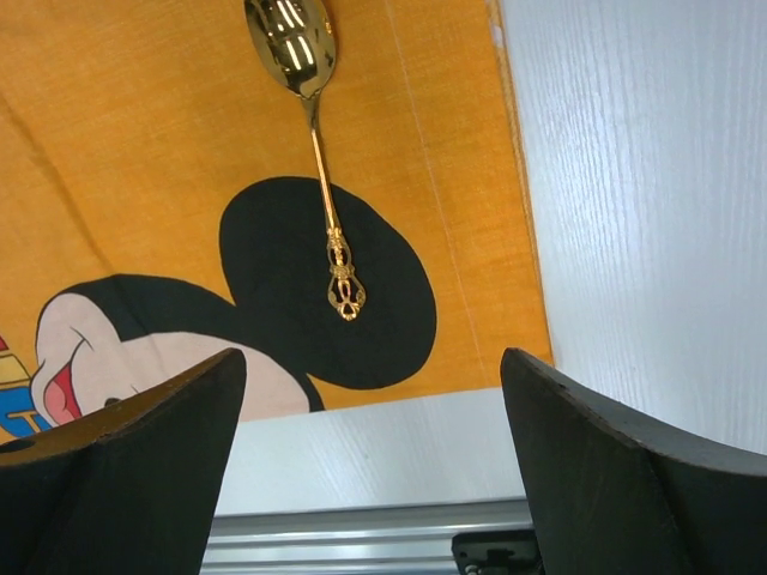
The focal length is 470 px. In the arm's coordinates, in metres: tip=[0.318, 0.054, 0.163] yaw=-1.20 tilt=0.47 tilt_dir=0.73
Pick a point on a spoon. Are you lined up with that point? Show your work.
Spoon: at (291, 32)
Spot straight below the gripper: (417, 224)
Error right in the picture: about -0.061 m
Error up in the picture: about 0.099 m
Picture right, in the arm's axes = (cos(yaw), sin(yaw)) = (cos(-1.20), sin(-1.20)) = (0.362, -0.932)
Picture up, in the arm's axes = (-sin(yaw), cos(yaw)) = (0.932, 0.362)
Move = error right * picture right + error up * picture up = -0.061 * (0.362, -0.932) + 0.099 * (0.932, 0.362) = (0.070, 0.093) m
Target = tip + move = (0.318, 0.054) + (0.070, 0.093) = (0.388, 0.147) m
Distance to move = sqrt(0.070^2 + 0.093^2) = 0.116 m
Lined up (within 0.02 m)? 0.116 >= 0.02, so no
